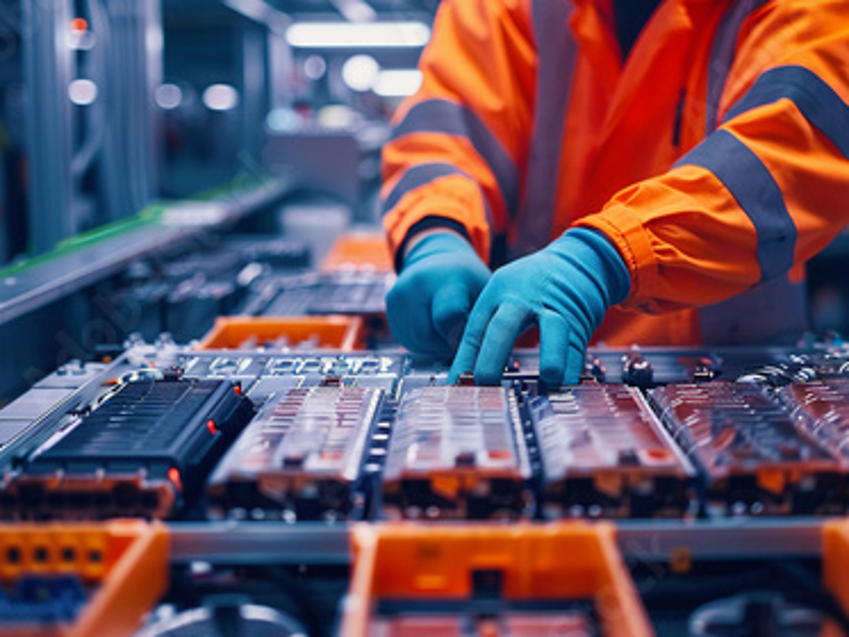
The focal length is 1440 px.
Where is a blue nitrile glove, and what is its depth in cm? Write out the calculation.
Location: (545, 303)
Edge pixels: (451, 381), (615, 251)
Span in pixels = √((615 − 451)² + (381 − 251)²) = 209 px
True span ≈ 17.4 cm
Depth = focal length × true span ÷ span in pixels = 1440 × 17.4 ÷ 209 = 119.9 cm
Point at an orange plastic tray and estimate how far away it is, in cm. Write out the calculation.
Location: (283, 331)
Edge pixels: (203, 337), (360, 331)
Span in pixels = √((360 − 203)² + (337 − 331)²) = 157 px
True span ≈ 16.3 cm
Depth = focal length × true span ÷ span in pixels = 1440 × 16.3 ÷ 157 = 149.5 cm
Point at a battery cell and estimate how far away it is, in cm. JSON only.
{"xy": [128, 453], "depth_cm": 94.9}
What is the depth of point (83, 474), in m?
0.939
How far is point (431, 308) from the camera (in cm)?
129.9
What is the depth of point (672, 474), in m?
0.923
